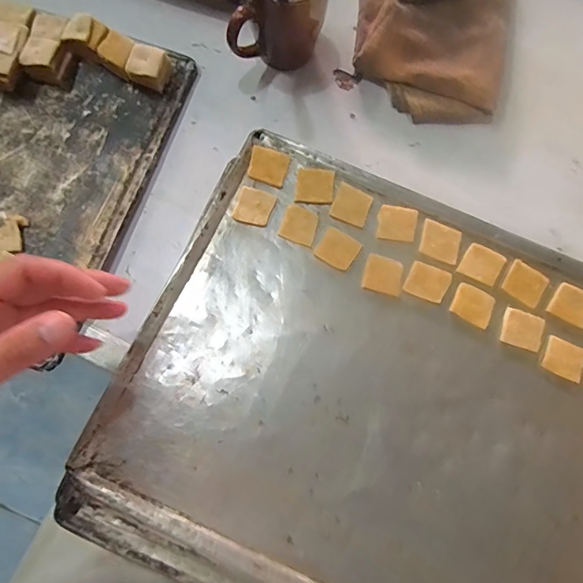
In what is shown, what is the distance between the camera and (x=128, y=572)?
41.5 cm

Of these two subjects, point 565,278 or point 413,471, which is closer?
point 413,471

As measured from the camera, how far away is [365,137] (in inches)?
17.84

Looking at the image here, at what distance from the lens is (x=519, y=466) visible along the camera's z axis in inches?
13.80

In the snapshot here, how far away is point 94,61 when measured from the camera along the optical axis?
1.526 ft

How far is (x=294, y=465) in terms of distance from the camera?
340mm

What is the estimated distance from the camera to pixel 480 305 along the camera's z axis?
384 millimetres

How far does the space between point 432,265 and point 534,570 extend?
243 mm

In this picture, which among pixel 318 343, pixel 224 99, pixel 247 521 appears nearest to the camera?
pixel 247 521

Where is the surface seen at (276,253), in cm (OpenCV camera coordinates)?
(-1.3, -3.4, 39.2)

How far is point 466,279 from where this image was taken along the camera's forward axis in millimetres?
390

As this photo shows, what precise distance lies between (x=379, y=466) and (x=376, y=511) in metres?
0.033

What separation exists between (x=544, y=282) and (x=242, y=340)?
0.267m

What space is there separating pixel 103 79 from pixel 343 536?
47.6cm

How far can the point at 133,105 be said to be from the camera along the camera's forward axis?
0.450 metres

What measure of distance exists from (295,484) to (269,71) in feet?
1.322

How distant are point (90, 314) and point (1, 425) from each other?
45.47 inches

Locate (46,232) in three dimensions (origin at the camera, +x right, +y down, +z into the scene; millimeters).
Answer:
(-224, -54, 409)

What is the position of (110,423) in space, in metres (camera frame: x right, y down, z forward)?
(-0.138, 0.101, 0.341)

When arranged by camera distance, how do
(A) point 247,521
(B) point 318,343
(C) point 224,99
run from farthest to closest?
1. (C) point 224,99
2. (B) point 318,343
3. (A) point 247,521

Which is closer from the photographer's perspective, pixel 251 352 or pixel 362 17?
pixel 251 352

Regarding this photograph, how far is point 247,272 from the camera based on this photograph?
0.386 m

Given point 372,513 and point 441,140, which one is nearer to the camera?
point 372,513
